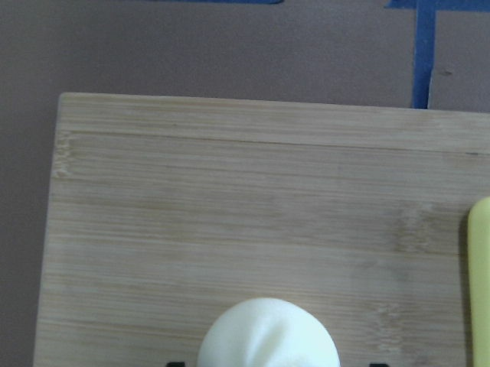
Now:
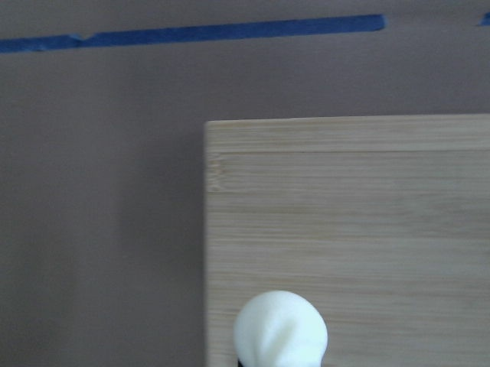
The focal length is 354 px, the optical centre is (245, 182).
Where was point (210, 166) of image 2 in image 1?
[58, 146]
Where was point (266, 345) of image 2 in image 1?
moved
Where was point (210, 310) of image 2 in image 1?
[42, 320]
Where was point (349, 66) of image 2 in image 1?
[238, 44]
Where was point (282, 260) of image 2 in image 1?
[132, 263]
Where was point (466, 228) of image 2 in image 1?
[343, 236]
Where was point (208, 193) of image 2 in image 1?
[53, 179]
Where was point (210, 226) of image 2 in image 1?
[51, 218]
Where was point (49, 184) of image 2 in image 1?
out of view
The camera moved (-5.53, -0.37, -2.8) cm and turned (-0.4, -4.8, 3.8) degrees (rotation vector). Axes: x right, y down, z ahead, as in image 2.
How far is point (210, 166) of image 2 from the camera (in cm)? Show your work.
Match in image 1: (58, 146)
Lens distortion: small
With the camera's turn undone = (58, 146) rotated by (0.4, 4.8, -3.8) degrees = (92, 156)
Disparity in x = 92 − 210 = -118 px
Pixels from centre = 92 − 245 = -153 px
Depth = (focal length × move right − pixels from centre × move ahead) ÷ disparity = (354 × (-5.53) − (-153) × (-2.8)) ÷ (-118) = (-1957.62 − 428.4) ÷ (-118) = -2386.02 ÷ (-118) = 20.2 cm
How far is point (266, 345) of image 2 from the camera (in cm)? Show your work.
Match in image 1: it moved, so can't triangulate
Depth ≈ 14.3 cm
